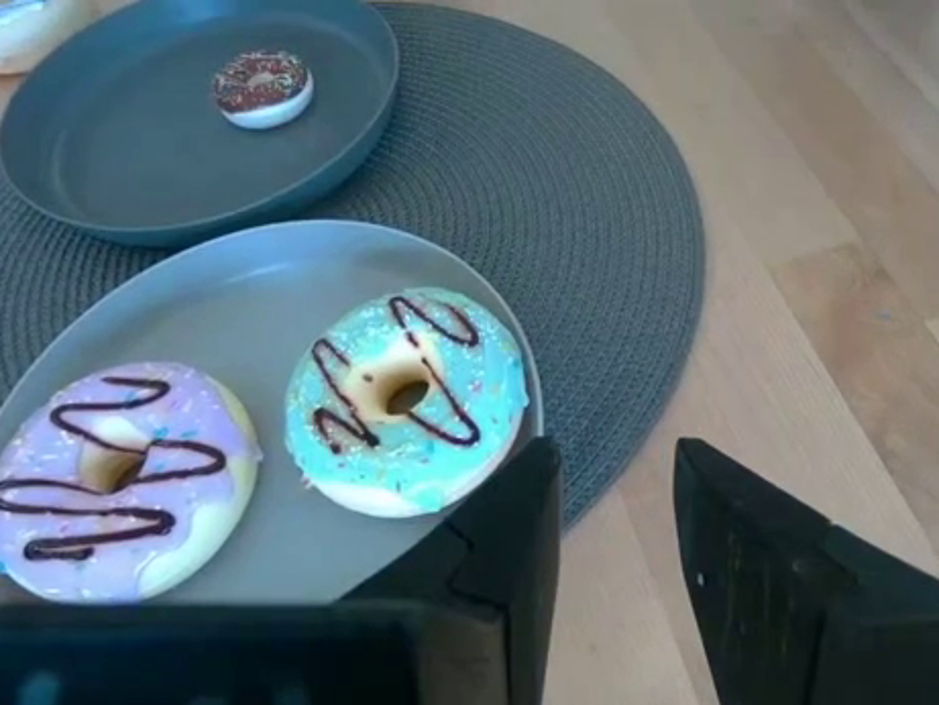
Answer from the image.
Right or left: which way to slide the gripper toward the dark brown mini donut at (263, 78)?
left
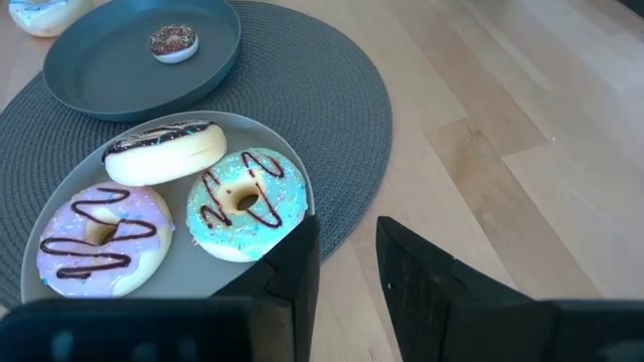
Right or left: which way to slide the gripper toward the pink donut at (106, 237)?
left
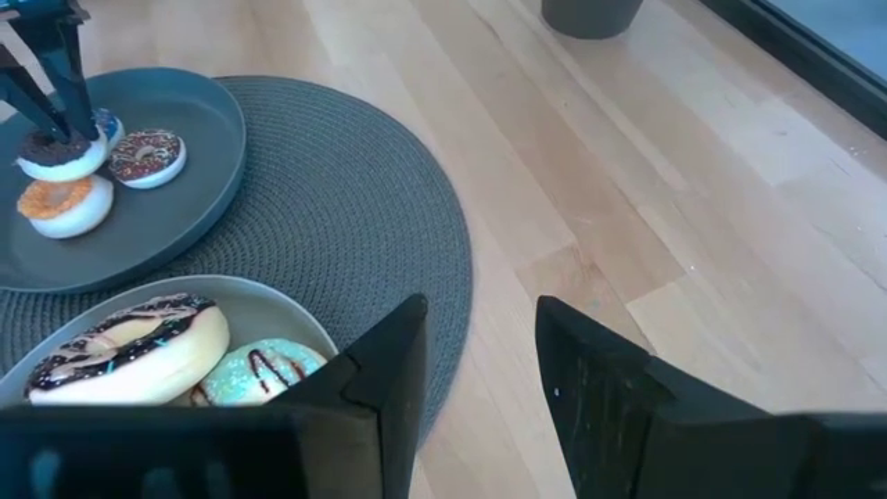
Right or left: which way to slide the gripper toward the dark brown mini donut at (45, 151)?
left
